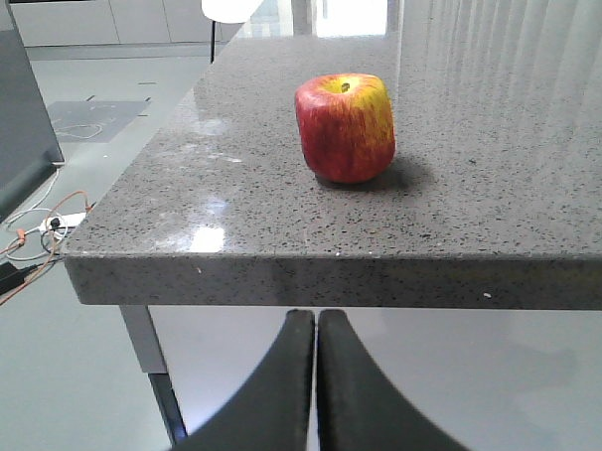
Which way is the apple from the fingertips, left or right, and how far? Tell me briefly.
From here, 1.8 cm right.

Measured only along the gripper's pointing direction, how far away from the fingertips is the apple? Tell me briefly.
Roughly 20.2 cm ahead of the tips.

